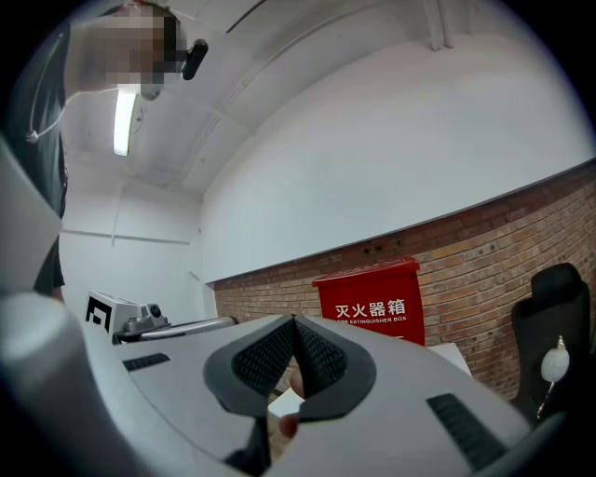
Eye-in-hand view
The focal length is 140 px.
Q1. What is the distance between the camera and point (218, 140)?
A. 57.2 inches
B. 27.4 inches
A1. A

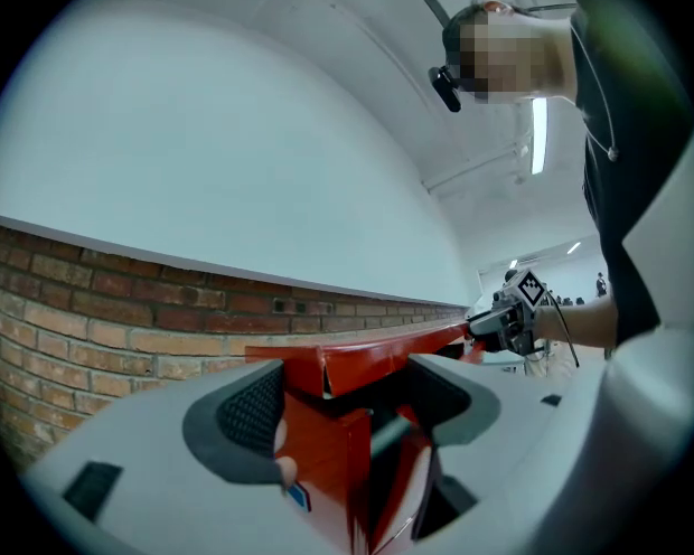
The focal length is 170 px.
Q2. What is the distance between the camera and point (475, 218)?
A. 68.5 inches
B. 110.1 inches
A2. B

